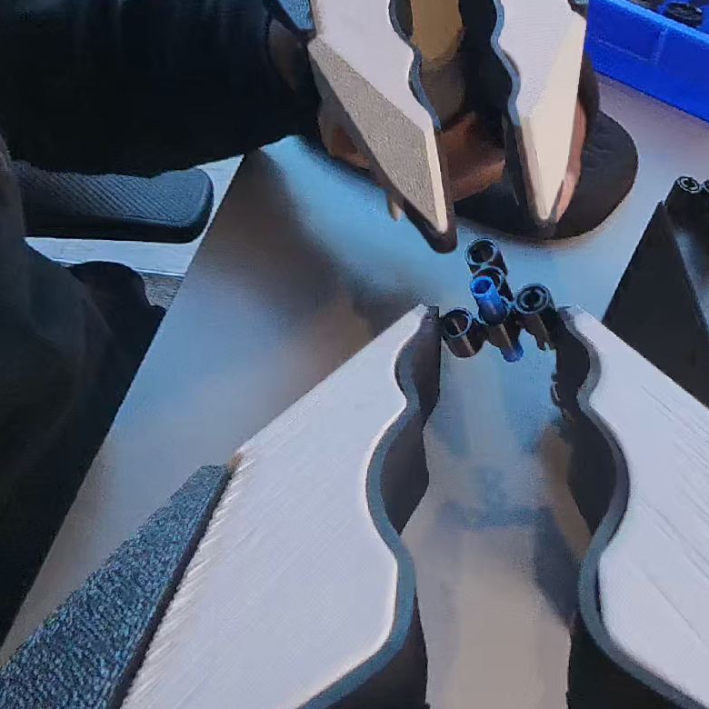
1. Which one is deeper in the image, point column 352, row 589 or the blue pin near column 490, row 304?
The blue pin near column 490, row 304 is further.
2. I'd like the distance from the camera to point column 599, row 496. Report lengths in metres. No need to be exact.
About 0.10 metres from the camera.
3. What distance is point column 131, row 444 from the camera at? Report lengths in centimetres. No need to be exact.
About 26 centimetres from the camera.
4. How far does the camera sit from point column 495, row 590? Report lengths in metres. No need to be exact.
Approximately 0.22 metres.
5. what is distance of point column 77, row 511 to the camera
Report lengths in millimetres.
Depth: 245 millimetres.
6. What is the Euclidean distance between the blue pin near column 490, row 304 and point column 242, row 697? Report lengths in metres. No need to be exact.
My estimate is 0.09 metres.
